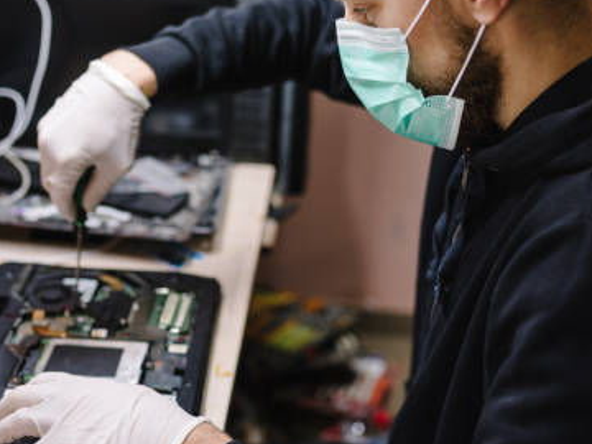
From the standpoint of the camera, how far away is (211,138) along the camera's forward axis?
4.96 ft

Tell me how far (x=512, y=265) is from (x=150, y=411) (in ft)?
1.36

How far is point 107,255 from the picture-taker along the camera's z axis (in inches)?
51.0

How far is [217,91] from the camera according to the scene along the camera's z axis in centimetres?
127

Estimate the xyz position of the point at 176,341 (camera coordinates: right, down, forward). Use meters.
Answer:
(-0.16, 0.15, 1.03)

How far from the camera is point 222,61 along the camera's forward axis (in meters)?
1.23

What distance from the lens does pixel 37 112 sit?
1.48 m

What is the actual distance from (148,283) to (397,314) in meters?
1.38

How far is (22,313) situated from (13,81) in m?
0.62

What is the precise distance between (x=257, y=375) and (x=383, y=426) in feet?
1.17

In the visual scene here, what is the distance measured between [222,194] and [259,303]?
725 mm

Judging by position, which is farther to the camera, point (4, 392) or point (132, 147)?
point (132, 147)

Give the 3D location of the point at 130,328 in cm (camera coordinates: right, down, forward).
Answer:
(-22, 14, 104)

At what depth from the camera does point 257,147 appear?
162 centimetres

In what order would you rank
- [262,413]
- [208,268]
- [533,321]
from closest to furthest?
[533,321], [208,268], [262,413]

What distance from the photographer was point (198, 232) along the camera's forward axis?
4.28 ft

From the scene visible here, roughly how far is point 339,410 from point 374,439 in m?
0.12

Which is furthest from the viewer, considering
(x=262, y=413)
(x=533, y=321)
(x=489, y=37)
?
(x=262, y=413)

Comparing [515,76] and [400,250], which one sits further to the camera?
[400,250]

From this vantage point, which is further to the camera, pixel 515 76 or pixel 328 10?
pixel 328 10

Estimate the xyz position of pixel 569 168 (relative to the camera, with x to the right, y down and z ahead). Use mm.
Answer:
(255, -50, 757)

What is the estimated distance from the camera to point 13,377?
95 cm

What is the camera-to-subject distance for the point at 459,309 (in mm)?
856
